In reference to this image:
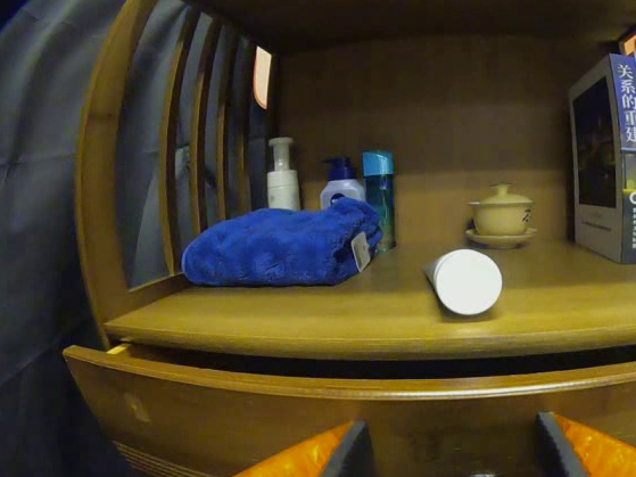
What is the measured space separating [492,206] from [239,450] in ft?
1.266

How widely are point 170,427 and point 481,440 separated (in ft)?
0.533

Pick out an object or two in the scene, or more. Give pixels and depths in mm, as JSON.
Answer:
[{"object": "worktop", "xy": [353, 312], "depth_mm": 233}, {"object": "drawer", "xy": [193, 409], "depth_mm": 162}]

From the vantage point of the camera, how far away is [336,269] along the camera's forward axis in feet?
1.035

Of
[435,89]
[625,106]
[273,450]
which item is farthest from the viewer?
[435,89]

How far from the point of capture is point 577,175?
1.265ft

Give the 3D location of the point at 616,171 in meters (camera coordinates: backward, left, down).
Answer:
(-0.269, -0.275, -0.086)

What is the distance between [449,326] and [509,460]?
0.090 metres

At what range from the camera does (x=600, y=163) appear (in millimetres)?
305

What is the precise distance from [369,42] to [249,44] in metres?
0.195

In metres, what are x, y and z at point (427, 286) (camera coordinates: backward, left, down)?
(-0.276, -0.083, 0.042)

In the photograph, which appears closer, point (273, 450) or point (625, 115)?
point (273, 450)

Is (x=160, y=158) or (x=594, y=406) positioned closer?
(x=594, y=406)

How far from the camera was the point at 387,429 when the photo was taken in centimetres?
12.9

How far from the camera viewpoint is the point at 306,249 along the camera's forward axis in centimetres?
31.4

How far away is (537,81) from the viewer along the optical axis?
45.1 centimetres

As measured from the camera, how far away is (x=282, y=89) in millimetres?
598

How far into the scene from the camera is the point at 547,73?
0.443 m
